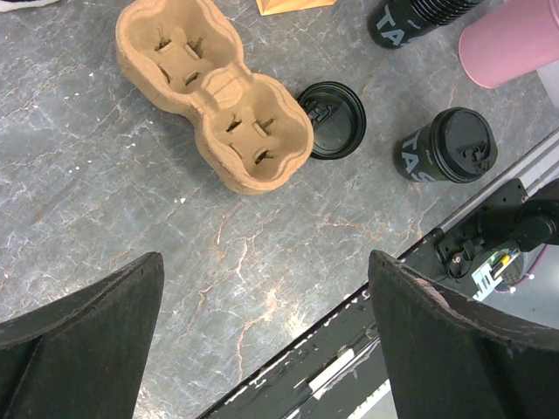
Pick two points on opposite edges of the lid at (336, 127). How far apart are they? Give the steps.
Actual size ≈ 9.1 cm
Endpoints: (325, 82), (343, 156)
Apparent size = √((343 − 325)² + (156 − 82)²) = 76 px
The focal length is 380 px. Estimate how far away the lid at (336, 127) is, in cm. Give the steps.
Distance = focal length × actual size / apparent size = 380 × 9.1 / 76 = 45.5 cm
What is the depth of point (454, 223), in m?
0.548
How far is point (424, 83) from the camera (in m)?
0.551
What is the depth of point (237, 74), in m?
0.379
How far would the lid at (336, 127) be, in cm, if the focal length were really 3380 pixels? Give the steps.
Distance = focal length × actual size / apparent size = 3380 × 9.1 / 76 = 404.7 cm
